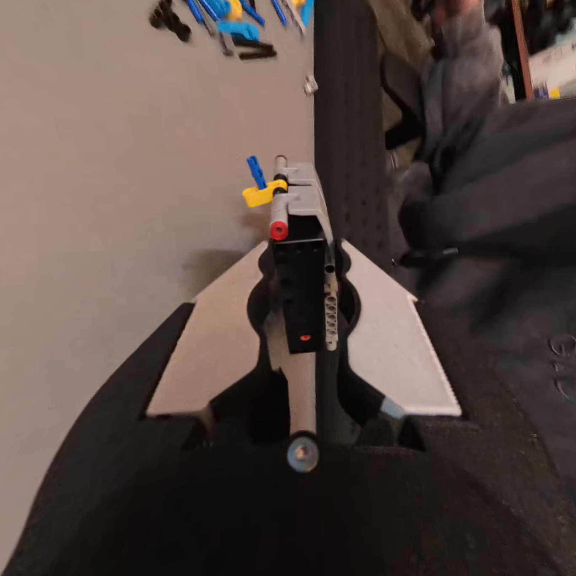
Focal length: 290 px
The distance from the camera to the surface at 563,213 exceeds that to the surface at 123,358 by 122 mm.
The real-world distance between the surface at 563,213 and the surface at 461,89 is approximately 287 mm.
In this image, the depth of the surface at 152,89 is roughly 180 mm.
